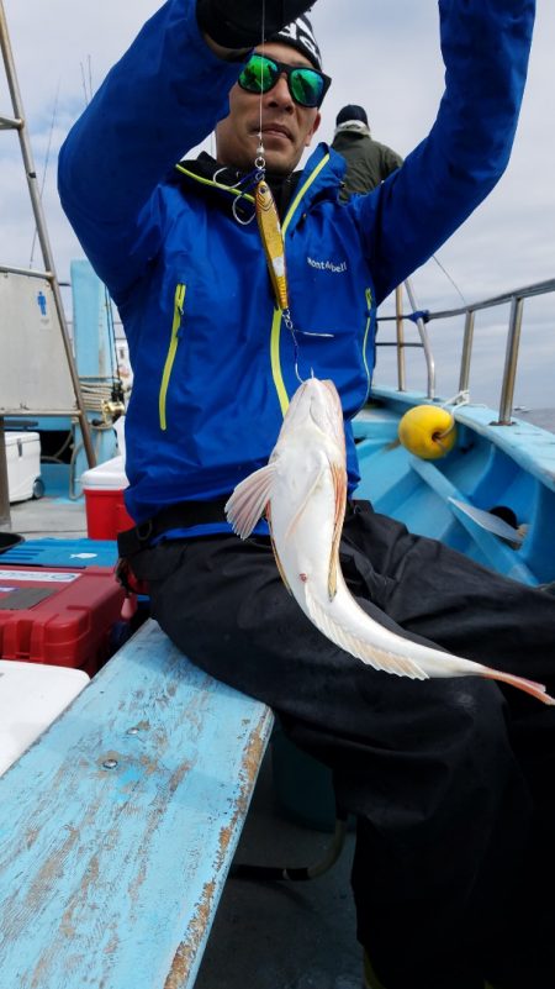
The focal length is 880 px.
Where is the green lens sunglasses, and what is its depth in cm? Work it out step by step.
Position in the image: (296, 79)
Edge pixels: (243, 69), (327, 89)
Apparent size = √((327 - 243)² + (89 - 69)²) = 86 px
Actual size ≈ 12.6 cm
Distance from the camera = focal length × actual size / apparent size = 880 × 12.6 / 86 = 128.9 cm
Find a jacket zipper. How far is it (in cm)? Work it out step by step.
Position in the image: (278, 312)
Edge pixels: (283, 414), (324, 154)
Apparent size = √((324 - 283)² + (414 - 154)²) = 263 px
Actual size ≈ 36.7 cm
Distance from the camera = focal length × actual size / apparent size = 880 × 36.7 / 263 = 122.8 cm
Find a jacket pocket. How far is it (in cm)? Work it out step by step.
Position in the image: (172, 352)
Edge pixels: (160, 429), (181, 282)
Apparent size = √((181 - 160)² + (429 - 282)²) = 148 px
Actual size ≈ 20.2 cm
Distance from the camera = focal length × actual size / apparent size = 880 × 20.2 / 148 = 120.1 cm
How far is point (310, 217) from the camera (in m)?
1.35
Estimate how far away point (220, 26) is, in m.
0.92
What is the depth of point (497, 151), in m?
1.21
